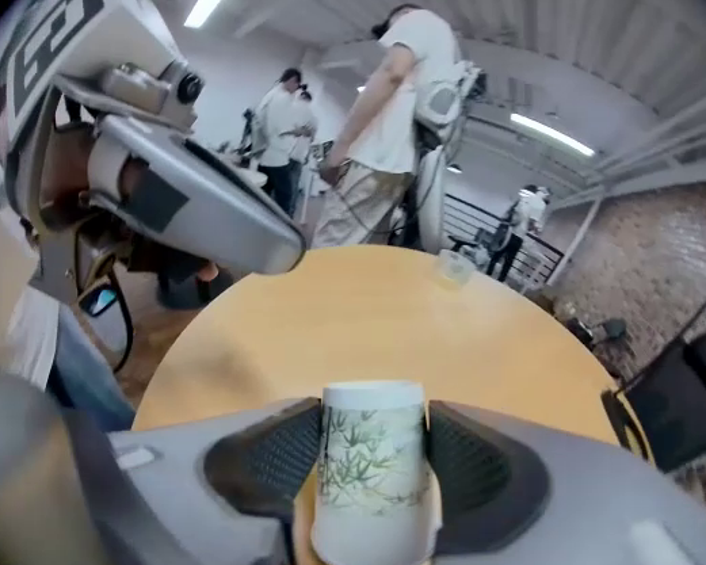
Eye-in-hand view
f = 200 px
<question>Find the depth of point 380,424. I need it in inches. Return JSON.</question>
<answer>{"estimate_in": 3.3}</answer>
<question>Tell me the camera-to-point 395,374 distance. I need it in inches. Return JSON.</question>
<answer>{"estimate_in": 8.9}</answer>
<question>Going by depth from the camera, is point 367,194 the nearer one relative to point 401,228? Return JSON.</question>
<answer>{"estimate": true}</answer>
